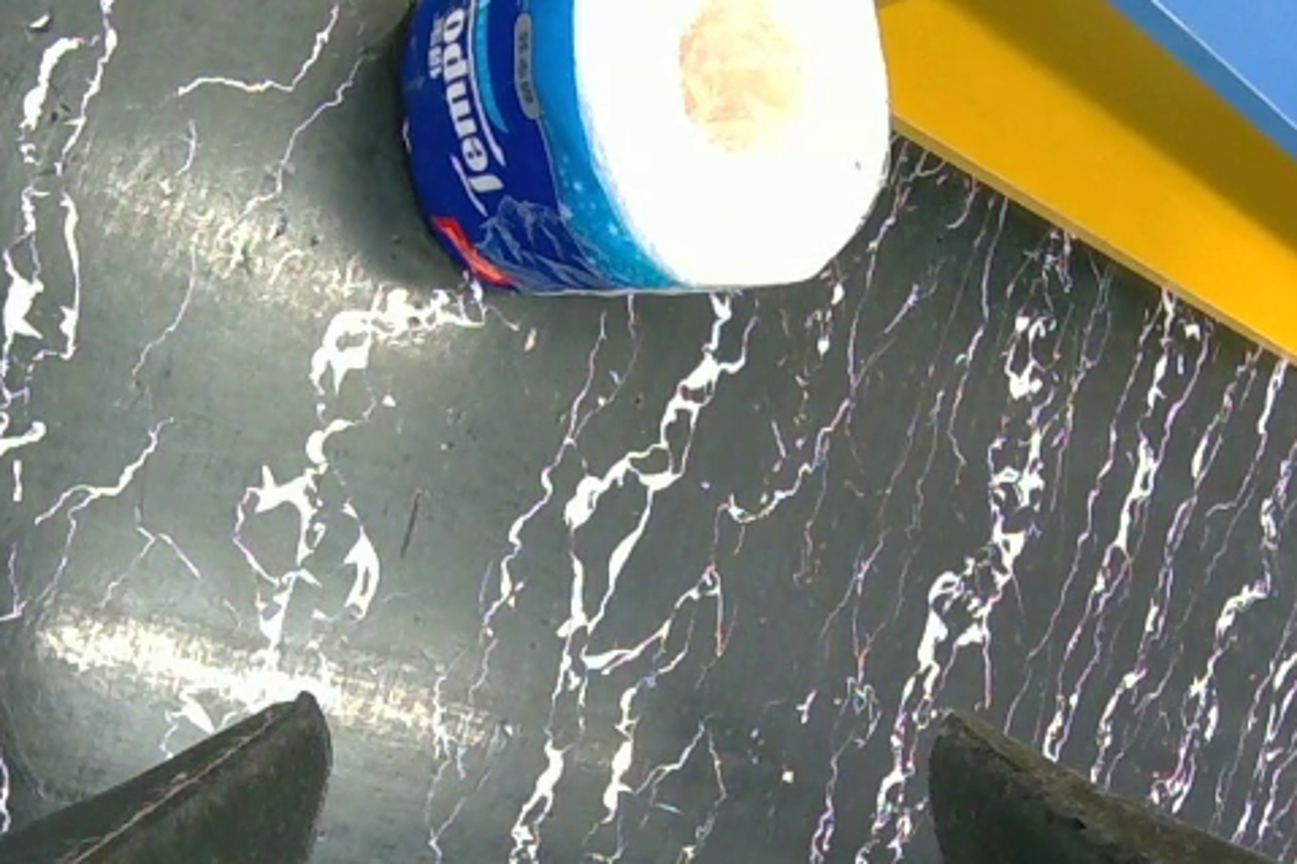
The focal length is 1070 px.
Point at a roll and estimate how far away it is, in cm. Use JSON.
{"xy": [643, 112], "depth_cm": 25.7}
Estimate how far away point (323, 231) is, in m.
0.329
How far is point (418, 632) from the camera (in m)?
0.377
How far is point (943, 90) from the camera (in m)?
0.440
